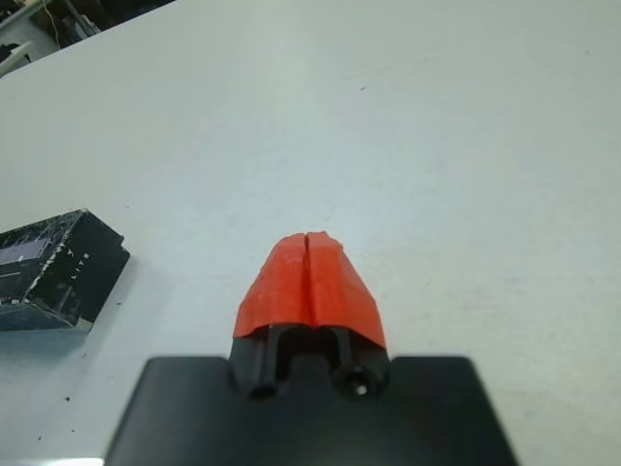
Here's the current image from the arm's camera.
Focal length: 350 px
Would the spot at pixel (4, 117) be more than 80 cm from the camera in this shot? No
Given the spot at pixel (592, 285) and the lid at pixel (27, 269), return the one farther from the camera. The lid at pixel (27, 269), it's more distant.
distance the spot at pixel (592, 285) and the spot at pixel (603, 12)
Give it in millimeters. They're about 199 mm apart.
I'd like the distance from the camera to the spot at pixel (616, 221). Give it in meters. It's roughly 0.121 m from the lens.
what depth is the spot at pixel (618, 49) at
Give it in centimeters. The camera is 18.8 cm from the spot at pixel (618, 49).
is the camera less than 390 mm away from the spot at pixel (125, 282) Yes
